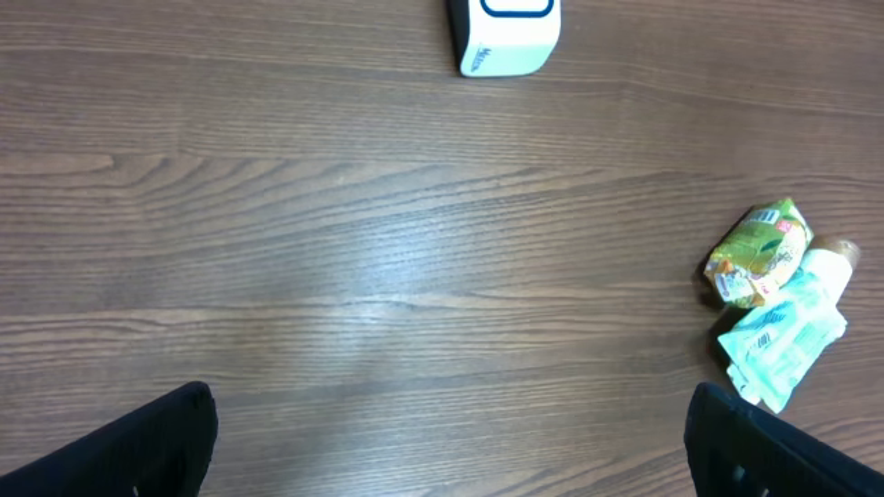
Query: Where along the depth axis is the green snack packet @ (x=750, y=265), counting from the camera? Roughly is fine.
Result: 17 in
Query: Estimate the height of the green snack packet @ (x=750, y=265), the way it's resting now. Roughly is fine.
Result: 2 in
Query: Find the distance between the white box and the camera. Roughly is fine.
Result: 16 in
